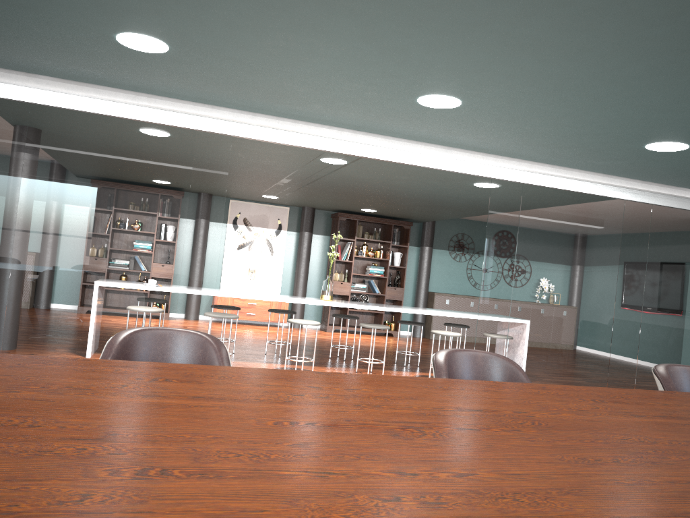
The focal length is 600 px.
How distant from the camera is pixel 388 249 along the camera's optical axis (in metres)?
10.2

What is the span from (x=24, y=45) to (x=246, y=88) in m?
1.17

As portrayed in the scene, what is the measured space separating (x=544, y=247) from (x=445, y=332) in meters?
1.65

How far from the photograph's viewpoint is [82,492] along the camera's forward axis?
0.79 m

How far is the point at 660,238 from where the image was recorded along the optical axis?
5139mm

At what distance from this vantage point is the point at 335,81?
3184 mm

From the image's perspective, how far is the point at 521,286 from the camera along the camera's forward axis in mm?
4768

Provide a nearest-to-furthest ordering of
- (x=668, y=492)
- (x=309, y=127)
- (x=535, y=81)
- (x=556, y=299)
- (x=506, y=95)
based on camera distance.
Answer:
(x=668, y=492) < (x=535, y=81) < (x=506, y=95) < (x=309, y=127) < (x=556, y=299)

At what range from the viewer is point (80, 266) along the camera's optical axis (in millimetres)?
3858

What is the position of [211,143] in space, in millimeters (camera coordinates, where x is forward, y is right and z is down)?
(4091, -916, -791)

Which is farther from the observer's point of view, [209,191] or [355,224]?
[355,224]

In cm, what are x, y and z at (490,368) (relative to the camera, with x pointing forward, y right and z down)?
(247, 60, 45)

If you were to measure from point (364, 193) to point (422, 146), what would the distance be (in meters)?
3.21

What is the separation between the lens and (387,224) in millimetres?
10410

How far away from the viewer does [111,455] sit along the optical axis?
0.94 m

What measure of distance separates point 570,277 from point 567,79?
2.46 metres

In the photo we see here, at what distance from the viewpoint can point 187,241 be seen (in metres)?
4.06

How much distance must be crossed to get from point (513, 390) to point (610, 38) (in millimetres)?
1413

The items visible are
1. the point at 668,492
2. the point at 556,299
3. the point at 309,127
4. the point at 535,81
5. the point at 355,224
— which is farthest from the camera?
the point at 355,224

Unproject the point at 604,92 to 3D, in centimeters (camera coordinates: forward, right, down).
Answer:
(291, 126, -81)

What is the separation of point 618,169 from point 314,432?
4183 mm

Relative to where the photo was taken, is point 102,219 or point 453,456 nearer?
point 453,456

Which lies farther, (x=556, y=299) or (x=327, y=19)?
(x=556, y=299)
